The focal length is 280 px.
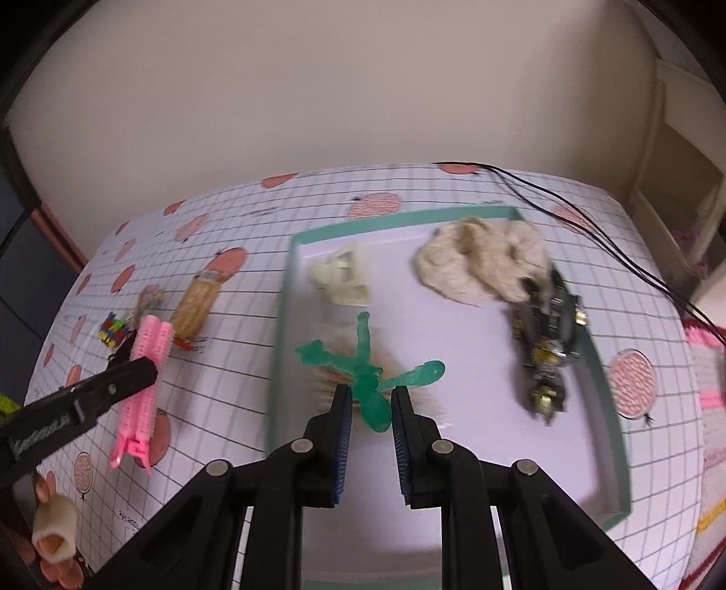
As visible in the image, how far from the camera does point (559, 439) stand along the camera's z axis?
14.8cm

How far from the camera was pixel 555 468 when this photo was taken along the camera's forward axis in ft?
0.454

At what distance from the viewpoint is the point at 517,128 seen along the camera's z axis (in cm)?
30.8

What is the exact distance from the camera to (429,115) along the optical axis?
329 mm

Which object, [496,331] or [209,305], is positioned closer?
[496,331]

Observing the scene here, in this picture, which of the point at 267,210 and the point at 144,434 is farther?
the point at 267,210

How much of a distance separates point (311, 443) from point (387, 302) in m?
0.166

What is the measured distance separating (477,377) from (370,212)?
0.224 m

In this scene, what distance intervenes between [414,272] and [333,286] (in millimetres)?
75

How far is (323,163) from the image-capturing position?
16.13 inches

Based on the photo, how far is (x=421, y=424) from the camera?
0.094m

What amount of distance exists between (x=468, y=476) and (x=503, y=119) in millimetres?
456

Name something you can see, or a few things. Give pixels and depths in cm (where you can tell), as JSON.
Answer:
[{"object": "desk", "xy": [453, 190], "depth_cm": 31.8}, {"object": "green-rimmed tray", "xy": [608, 394]}]

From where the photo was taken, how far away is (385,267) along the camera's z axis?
25.5 cm

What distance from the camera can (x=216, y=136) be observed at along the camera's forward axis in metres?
0.382

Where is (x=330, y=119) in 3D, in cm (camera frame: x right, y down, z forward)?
(-5.8, -31.6, 35.2)

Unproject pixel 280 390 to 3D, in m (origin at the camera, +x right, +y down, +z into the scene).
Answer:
(-0.068, 0.054, 0.205)

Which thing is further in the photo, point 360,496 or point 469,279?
point 469,279
